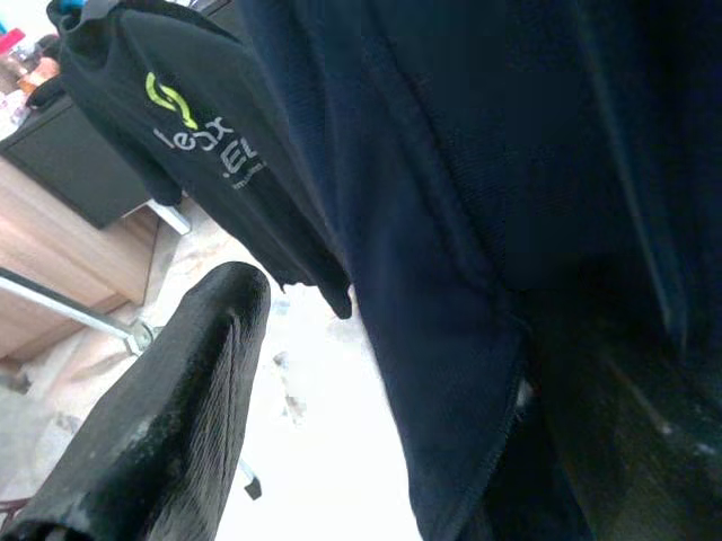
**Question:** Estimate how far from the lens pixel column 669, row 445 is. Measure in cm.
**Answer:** Approximately 5.5 centimeters

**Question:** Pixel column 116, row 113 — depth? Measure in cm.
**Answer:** Approximately 61.2 centimeters

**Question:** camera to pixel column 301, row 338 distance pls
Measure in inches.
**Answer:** Approximately 40.4 inches

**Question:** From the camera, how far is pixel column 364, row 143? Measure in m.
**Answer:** Approximately 0.075 meters

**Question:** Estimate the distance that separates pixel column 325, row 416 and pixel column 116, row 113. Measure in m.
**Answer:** Approximately 0.623 meters

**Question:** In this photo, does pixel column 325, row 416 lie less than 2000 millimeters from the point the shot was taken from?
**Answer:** Yep

